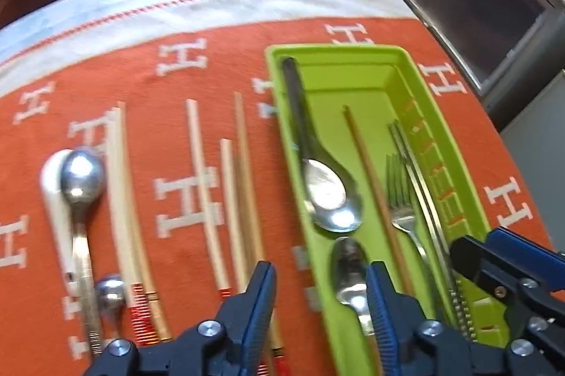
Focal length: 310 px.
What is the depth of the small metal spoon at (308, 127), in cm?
21.1
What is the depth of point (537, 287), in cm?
9.5
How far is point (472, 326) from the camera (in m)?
0.188
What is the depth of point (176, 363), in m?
0.060
